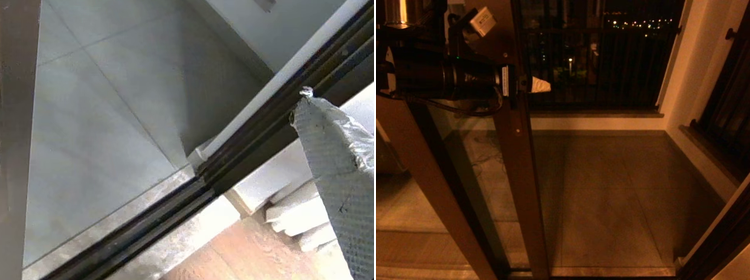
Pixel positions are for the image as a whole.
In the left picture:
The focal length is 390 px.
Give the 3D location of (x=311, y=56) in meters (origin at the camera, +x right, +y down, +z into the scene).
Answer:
(0.254, -0.176, 0.888)

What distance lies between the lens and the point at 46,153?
3.942 feet

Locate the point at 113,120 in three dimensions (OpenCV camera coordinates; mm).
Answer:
(-259, -67, 1342)

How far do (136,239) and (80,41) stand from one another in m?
0.760

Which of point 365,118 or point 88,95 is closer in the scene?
point 365,118

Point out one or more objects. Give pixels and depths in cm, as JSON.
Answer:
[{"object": "floor track", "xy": [108, 257], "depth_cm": 112.8}]

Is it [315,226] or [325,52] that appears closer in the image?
[325,52]

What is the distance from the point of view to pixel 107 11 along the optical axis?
5.035 feet

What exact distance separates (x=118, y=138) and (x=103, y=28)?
473mm

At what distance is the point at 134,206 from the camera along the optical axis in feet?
4.077

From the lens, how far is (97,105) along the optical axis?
1.344 meters

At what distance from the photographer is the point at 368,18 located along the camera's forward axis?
2.522ft

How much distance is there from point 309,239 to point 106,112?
0.761 m

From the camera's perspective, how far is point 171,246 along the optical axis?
1201 millimetres

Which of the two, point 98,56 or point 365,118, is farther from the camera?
point 98,56

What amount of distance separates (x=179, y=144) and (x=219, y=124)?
187 millimetres

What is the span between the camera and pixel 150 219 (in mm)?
1225

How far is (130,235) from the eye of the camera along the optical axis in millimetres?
1180
